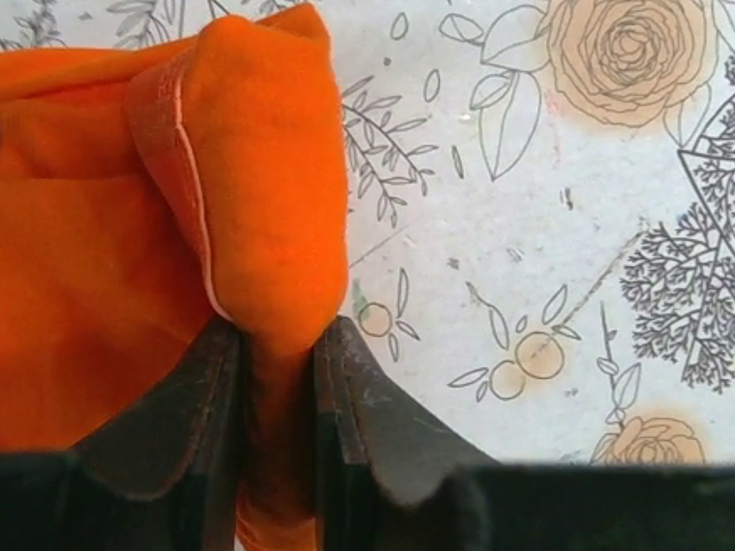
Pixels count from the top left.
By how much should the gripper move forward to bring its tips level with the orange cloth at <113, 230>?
Around 2.0 cm.
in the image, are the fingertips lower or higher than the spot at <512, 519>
Higher.
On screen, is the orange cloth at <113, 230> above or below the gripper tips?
Above.
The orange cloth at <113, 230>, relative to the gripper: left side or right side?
Left.
